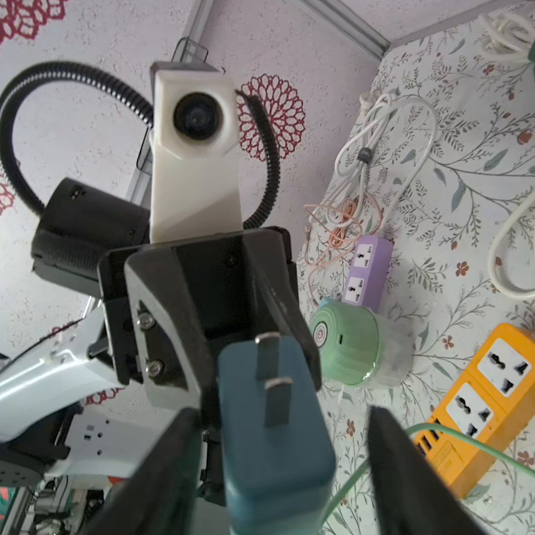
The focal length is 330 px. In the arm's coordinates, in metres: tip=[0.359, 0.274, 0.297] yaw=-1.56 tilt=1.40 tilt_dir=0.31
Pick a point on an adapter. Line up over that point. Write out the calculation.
Adapter: pixel (269, 426)
Going straight down, the gripper lands at: (285, 428)
Error right in the picture ≈ 0.011 m, after correcting for the viewing angle (in raw pixels, the point is left of the landing spot)
Error up in the picture ≈ -0.004 m
Picture right, in the arm's axes = (cos(yaw), sin(yaw)) = (cos(-1.56), sin(-1.56)) = (0.011, -1.000)
Picture up, in the arm's axes = (-sin(yaw), cos(yaw)) = (1.000, 0.011)
Move = error right × picture right + error up × picture up = 0.011 × (0.011, -1.000) + (-0.004) × (1.000, 0.011) = (-0.004, -0.011) m
New position = tip + move = (0.359, 0.274) + (-0.004, -0.011) = (0.355, 0.263) m
Length of the move = √((-0.004)² + (-0.011)²) = 0.012 m
Already lined up (within 0.02 m)? 0.012 < 0.02, so yes
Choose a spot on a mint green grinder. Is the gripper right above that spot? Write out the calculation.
Mint green grinder: pixel (341, 345)
Going straight down, the gripper lands at: (285, 428)
Error right in the picture ≈ -0.167 m, after correcting for the viewing angle (in raw pixels, the point is right of the landing spot)
Error up in the picture ≈ 0.144 m
Picture right, in the arm's axes = (cos(yaw), sin(yaw)) = (cos(-1.56), sin(-1.56)) = (0.011, -1.000)
Picture up, in the arm's axes = (-sin(yaw), cos(yaw)) = (1.000, 0.011)
Move = error right × picture right + error up × picture up = -0.167 × (0.011, -1.000) + 0.144 × (1.000, 0.011) = (0.142, 0.169) m
New position = tip + move = (0.359, 0.274) + (0.142, 0.169) = (0.501, 0.443) m
Length of the move = √(0.142² + 0.169²) = 0.221 m
Lined up (within 0.02 m)? 0.221 ≥ 0.02, so no
